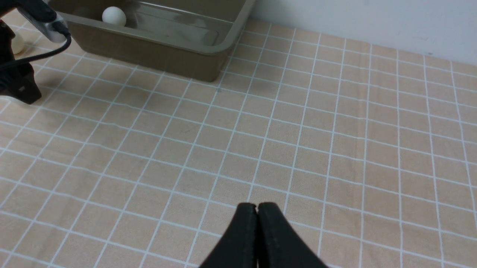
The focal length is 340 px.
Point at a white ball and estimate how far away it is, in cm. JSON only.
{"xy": [113, 14], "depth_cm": 59.4}
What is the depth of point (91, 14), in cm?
60.1
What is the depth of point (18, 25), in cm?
62.1
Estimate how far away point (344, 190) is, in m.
0.451
